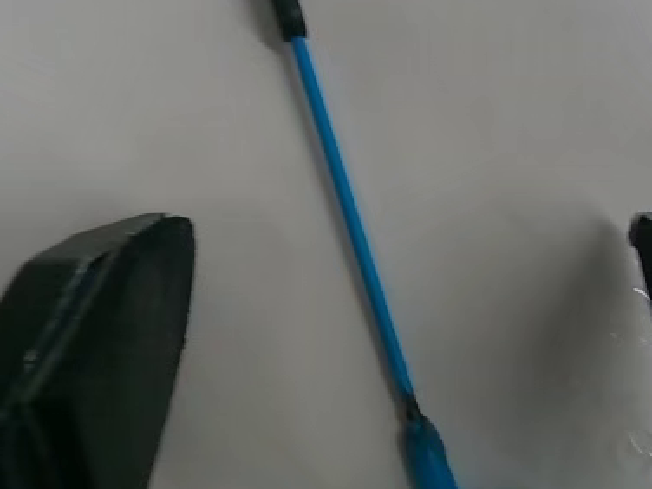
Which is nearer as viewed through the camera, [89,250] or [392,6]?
[89,250]

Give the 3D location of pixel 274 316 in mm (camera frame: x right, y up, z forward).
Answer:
(-8, -11, 105)

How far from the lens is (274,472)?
4.16 inches

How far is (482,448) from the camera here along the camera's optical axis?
0.343 feet

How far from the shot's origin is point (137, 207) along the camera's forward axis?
105 mm

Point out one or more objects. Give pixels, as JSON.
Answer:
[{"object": "net", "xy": [354, 236]}]

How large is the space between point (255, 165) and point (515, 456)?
0.06 metres

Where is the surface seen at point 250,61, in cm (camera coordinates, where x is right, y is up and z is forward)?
(-1.1, 2.8, 10.4)

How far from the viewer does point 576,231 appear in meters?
0.10

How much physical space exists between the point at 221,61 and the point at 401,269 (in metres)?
0.04

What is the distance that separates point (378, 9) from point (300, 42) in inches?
0.56

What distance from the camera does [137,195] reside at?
4.12 inches

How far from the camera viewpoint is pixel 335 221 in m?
0.10

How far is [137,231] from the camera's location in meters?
0.08

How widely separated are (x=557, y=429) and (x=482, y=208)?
0.04 meters

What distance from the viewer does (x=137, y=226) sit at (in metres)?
0.09

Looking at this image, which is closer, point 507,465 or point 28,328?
point 28,328

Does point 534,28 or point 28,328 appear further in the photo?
point 534,28
